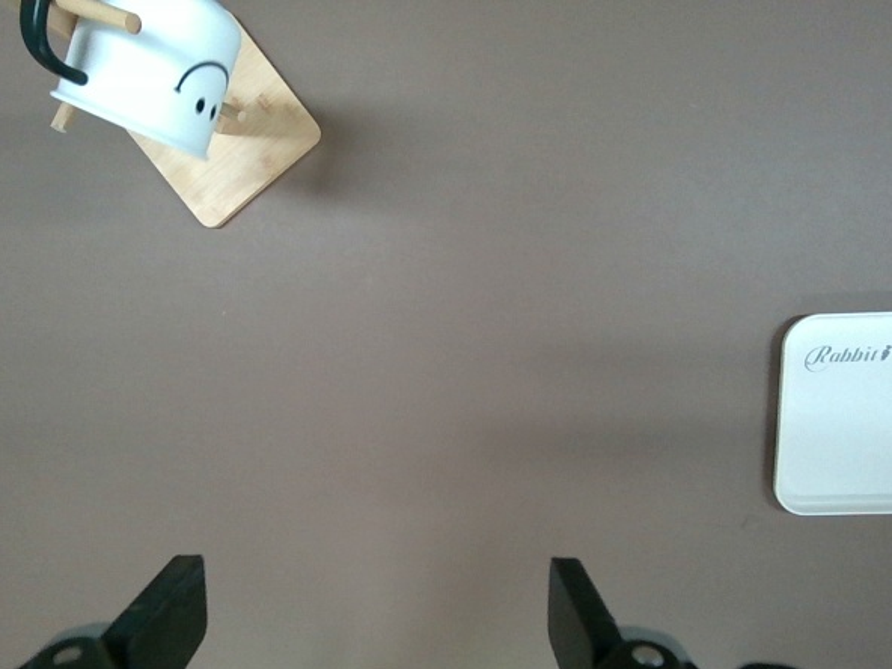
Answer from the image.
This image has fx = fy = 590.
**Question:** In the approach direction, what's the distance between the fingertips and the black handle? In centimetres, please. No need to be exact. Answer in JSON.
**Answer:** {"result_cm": 15}

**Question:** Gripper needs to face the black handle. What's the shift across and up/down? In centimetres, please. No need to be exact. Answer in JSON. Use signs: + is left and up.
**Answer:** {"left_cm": 18, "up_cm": 22}

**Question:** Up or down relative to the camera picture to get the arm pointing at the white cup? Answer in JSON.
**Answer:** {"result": "up"}

